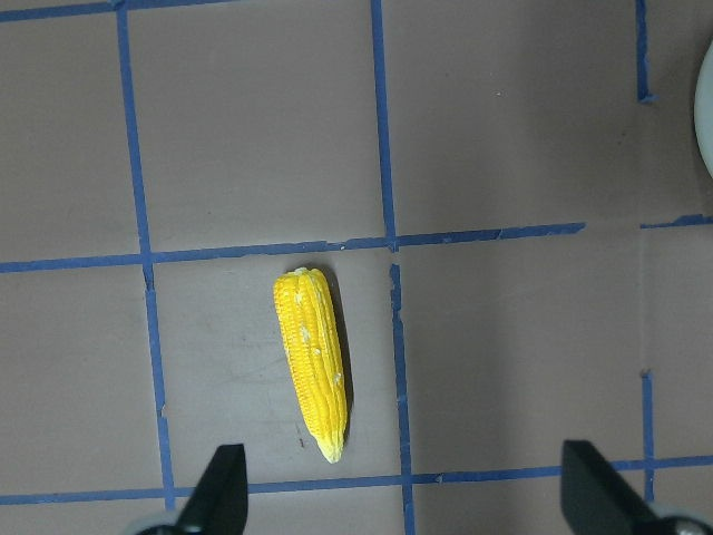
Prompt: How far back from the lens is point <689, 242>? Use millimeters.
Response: 494 mm

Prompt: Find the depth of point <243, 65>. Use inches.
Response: 19.2 in

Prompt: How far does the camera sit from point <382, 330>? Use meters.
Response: 0.507 m

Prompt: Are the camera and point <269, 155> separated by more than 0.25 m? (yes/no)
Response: yes

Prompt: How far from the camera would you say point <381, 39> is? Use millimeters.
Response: 482 mm

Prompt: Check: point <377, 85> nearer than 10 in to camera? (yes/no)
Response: no

